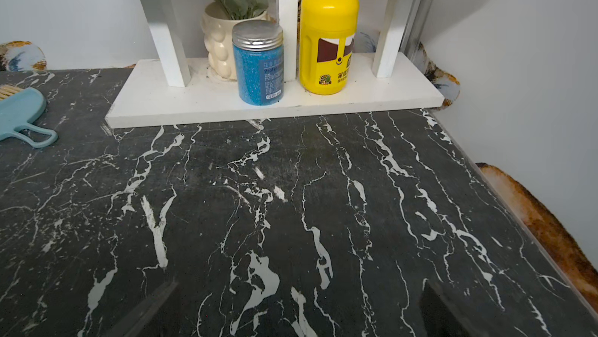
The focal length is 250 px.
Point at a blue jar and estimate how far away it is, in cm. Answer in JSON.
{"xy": [257, 37], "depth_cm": 29.2}
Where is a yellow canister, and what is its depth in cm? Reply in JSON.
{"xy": [330, 0], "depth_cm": 29.5}
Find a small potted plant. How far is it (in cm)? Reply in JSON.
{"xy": [239, 3], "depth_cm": 33.0}
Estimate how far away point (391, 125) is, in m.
0.36
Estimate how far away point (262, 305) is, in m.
0.20
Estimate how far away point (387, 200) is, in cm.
26.8
